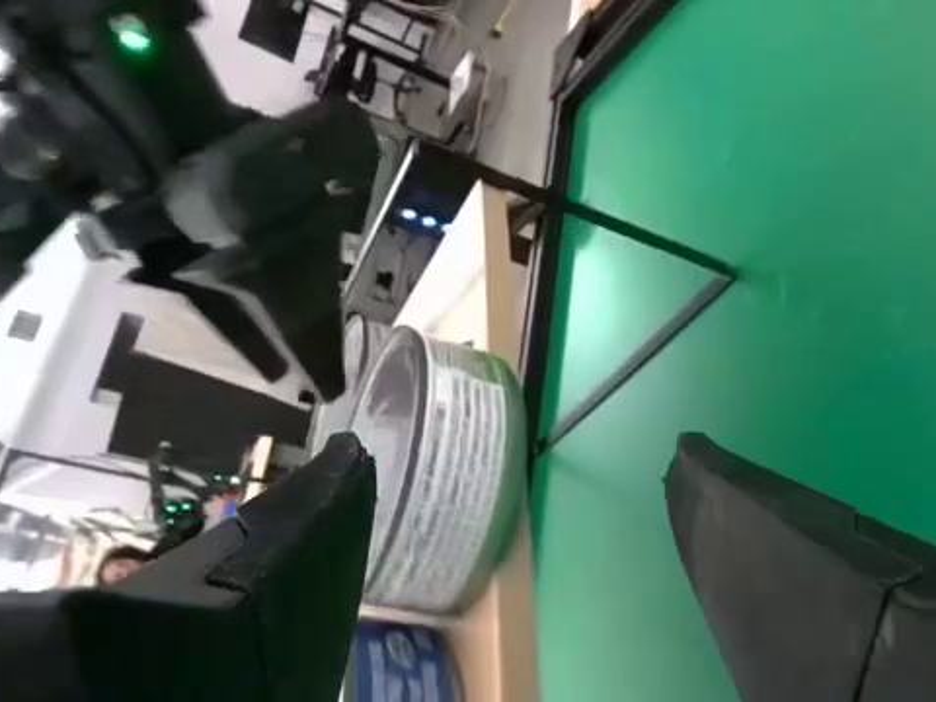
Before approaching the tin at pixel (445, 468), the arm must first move 1.4 centimetres to the left and 3.2 centimetres down.
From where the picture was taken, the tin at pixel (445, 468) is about 17.2 centimetres away.
